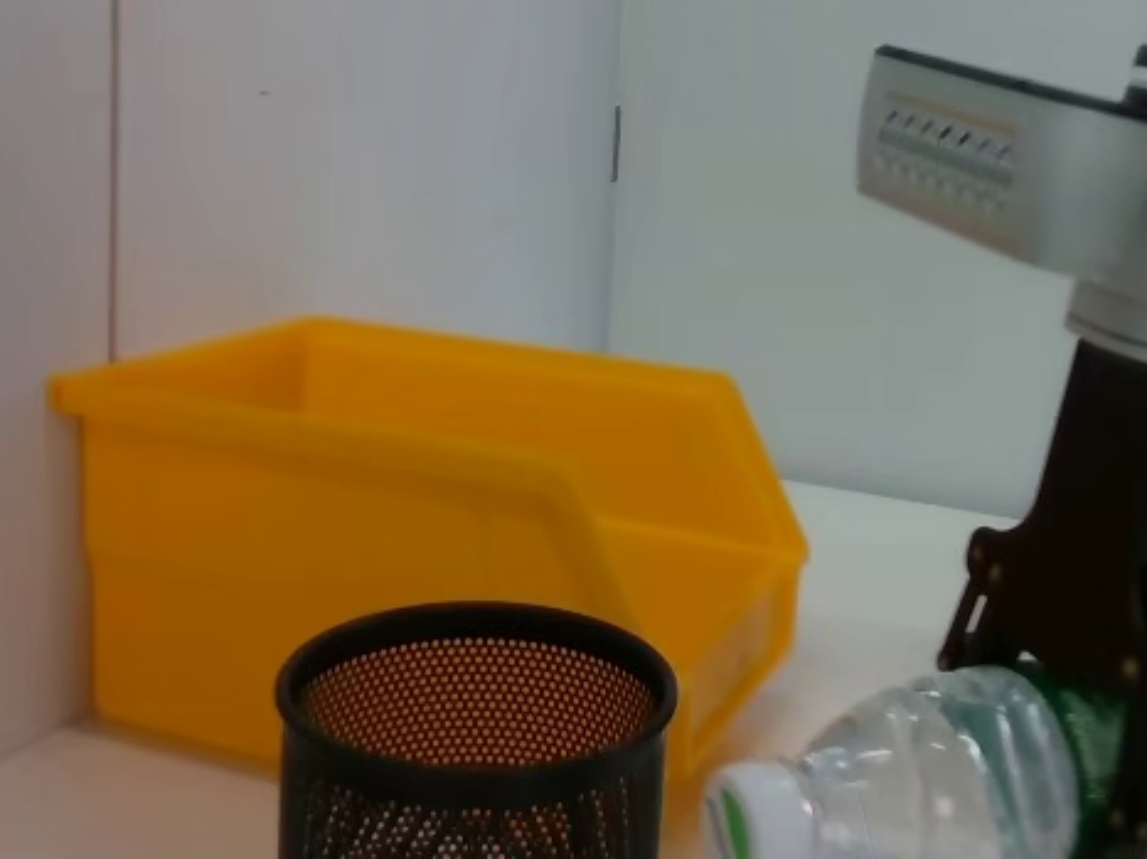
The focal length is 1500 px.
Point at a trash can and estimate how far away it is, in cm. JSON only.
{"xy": [407, 518], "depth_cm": 43.1}
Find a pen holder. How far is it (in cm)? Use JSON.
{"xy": [473, 739], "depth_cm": 34.0}
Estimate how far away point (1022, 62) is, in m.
0.768
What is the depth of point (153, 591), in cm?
47.5
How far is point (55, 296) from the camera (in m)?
0.472
